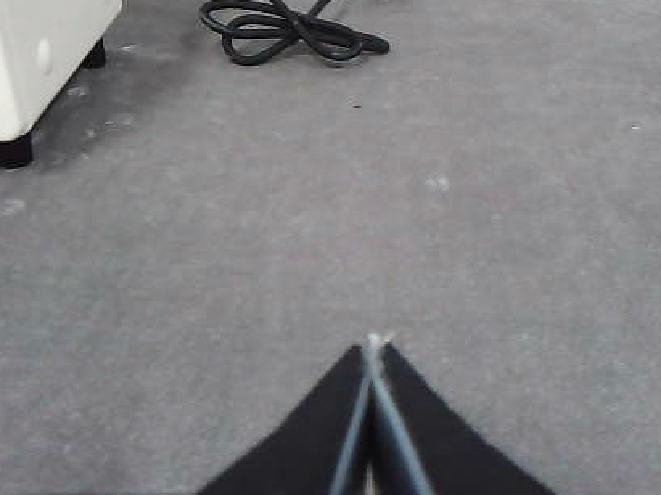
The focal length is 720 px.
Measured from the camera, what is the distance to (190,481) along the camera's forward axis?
25.0 centimetres

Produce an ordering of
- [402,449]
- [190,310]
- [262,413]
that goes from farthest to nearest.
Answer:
1. [190,310]
2. [262,413]
3. [402,449]

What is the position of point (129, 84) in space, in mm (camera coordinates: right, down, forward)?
(-138, -113, 507)

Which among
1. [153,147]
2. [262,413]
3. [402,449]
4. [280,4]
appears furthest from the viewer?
[280,4]

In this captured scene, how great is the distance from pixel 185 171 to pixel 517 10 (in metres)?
0.421

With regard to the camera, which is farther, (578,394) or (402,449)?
(578,394)

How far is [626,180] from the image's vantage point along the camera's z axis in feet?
1.387

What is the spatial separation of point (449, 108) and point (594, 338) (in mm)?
234

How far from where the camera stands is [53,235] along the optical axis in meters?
0.361

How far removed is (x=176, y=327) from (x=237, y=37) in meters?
0.301

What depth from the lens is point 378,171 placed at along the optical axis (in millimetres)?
423

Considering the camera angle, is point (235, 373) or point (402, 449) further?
point (235, 373)

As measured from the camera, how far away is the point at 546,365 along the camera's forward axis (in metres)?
0.297

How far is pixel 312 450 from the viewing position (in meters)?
0.090

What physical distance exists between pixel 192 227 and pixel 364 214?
89 mm

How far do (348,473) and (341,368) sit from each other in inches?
0.96

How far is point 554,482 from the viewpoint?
0.827ft

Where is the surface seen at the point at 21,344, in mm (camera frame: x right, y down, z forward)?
(-123, 39, 300)

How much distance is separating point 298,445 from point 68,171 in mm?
355

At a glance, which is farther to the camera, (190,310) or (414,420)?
(190,310)

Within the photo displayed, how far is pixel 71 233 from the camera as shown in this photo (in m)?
0.363

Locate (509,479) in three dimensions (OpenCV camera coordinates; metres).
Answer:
(0.020, 0.027, 0.083)

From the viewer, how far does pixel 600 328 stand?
0.316 metres
